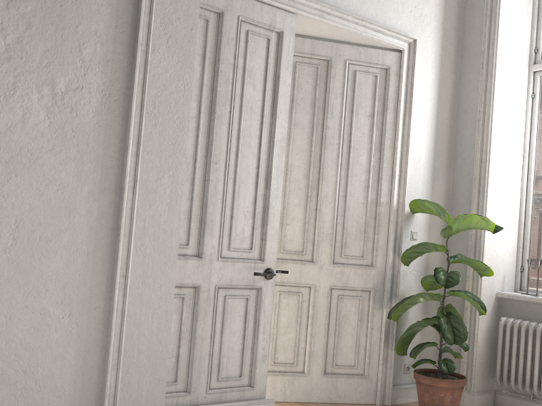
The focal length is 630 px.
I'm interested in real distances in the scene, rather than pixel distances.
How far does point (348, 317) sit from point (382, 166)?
1223 millimetres

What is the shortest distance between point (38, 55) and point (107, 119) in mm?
499

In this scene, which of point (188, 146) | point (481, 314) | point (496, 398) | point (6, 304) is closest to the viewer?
point (6, 304)

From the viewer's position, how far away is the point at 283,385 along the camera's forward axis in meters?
4.77

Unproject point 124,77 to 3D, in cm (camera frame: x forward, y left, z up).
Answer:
(367, 86, 73)

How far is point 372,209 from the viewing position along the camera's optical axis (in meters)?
5.01

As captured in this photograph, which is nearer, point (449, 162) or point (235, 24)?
point (235, 24)

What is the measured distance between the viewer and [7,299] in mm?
3286

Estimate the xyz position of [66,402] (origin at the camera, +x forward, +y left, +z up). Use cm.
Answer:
(347, 113, -111)

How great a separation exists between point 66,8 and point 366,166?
2554 millimetres

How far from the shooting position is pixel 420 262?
523 centimetres

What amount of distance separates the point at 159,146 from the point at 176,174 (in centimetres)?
20

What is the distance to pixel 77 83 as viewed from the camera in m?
3.50

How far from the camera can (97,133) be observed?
11.7ft

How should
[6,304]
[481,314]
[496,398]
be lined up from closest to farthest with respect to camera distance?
[6,304]
[481,314]
[496,398]

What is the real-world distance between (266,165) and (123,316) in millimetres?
1411

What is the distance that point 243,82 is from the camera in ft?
13.8

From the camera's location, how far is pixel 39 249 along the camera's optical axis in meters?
3.38

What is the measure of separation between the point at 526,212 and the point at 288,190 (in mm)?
2112

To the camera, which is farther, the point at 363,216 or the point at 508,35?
the point at 508,35

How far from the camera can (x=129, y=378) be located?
12.1 ft

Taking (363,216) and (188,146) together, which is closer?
(188,146)

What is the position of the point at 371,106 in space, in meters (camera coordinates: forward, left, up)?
(5.04, -0.80, 0.77)
